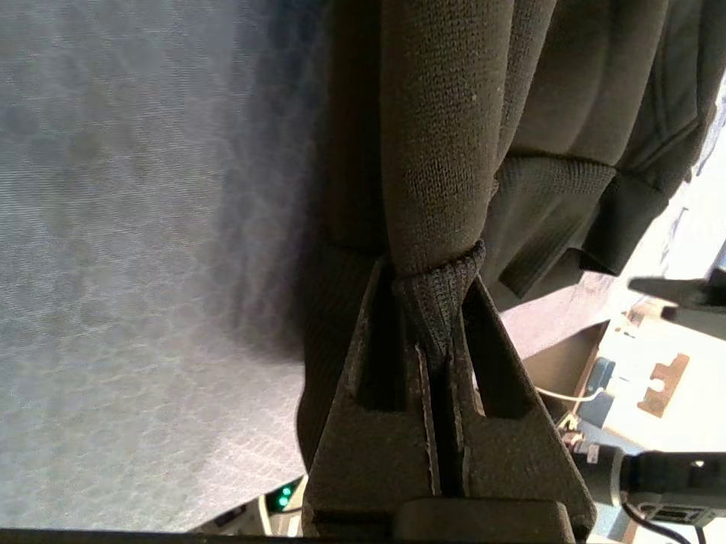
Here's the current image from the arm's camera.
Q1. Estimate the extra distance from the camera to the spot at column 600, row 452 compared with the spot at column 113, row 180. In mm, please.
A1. 593

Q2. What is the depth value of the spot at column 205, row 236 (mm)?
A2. 117

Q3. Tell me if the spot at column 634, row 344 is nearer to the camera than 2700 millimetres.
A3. yep

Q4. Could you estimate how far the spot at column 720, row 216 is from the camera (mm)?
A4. 1279

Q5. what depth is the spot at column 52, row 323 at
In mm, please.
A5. 108

